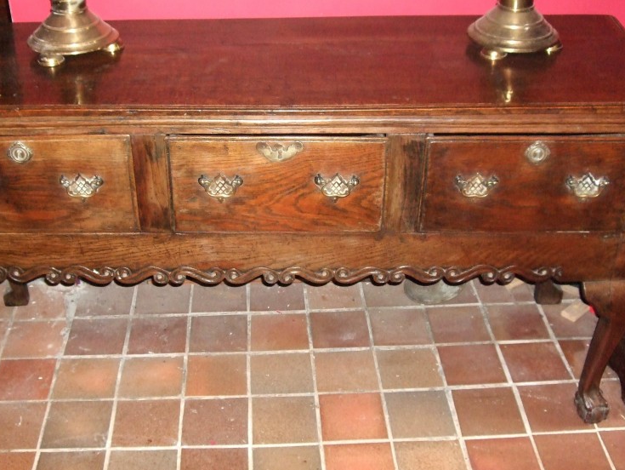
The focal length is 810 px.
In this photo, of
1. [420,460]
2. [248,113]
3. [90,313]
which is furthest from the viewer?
[90,313]

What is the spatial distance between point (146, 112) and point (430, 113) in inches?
23.5

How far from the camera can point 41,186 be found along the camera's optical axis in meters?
1.79

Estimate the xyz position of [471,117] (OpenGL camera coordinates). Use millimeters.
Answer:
(334, 248, -1708)

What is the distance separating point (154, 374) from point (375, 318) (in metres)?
0.70

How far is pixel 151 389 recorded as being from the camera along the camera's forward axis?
2263mm

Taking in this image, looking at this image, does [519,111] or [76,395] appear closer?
[519,111]

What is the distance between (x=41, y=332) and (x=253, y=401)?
0.71m

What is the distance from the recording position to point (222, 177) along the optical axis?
1782mm

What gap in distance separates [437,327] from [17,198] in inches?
51.4

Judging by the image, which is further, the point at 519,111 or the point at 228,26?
the point at 228,26

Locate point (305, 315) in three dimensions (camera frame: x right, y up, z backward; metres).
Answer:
(-0.02, -0.25, -2.54)

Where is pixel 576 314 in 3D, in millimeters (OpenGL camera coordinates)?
(819, -246, -2553)

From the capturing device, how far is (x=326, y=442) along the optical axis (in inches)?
83.6

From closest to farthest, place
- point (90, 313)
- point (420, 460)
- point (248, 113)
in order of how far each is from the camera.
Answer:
point (248, 113) < point (420, 460) < point (90, 313)

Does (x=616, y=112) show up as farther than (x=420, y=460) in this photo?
No

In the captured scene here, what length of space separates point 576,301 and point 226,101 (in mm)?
1446

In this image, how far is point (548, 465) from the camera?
81.9 inches

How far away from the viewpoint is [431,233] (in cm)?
189

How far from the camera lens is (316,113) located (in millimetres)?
1691

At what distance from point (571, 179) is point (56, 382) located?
1477 millimetres

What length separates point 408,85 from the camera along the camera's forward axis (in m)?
1.78

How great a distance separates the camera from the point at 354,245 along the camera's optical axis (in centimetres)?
190
